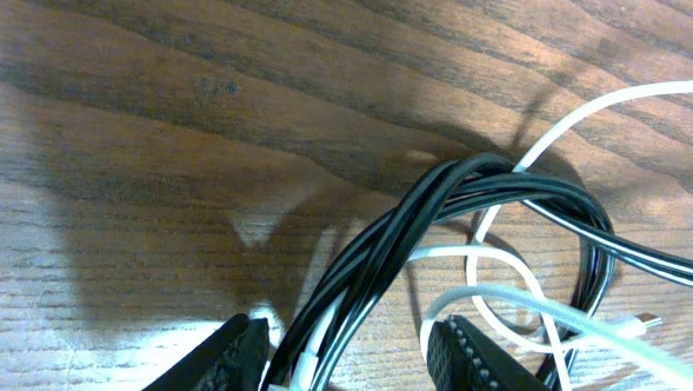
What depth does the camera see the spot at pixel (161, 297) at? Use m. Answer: 0.093 metres
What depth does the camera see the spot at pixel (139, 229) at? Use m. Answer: 0.087 metres
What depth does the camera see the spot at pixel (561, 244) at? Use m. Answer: 0.137 metres
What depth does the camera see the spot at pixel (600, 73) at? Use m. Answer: 0.122 metres
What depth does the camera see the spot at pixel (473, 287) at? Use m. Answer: 0.124 metres
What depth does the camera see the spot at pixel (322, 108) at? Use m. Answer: 0.094 metres
